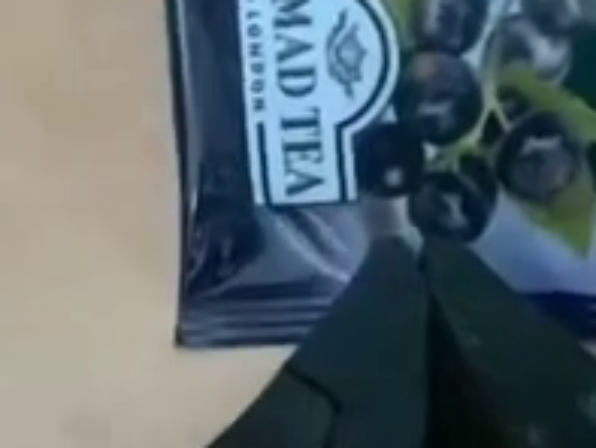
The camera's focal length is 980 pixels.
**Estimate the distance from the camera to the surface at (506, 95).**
0.114 m.

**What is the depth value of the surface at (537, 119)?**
0.113 m.

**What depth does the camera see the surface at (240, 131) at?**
0.122 m.

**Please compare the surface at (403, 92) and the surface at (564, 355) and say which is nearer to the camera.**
The surface at (564, 355).

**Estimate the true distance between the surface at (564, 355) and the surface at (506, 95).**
0.044 m.

